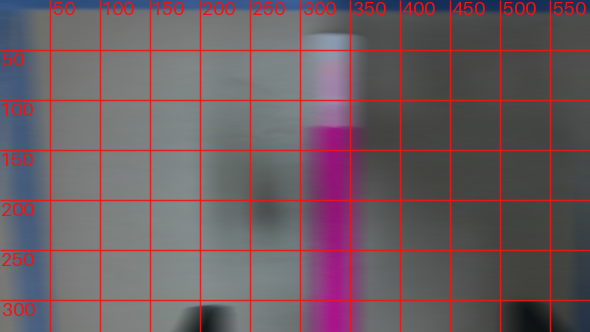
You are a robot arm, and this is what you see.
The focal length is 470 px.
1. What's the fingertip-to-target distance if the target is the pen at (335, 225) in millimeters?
34 mm
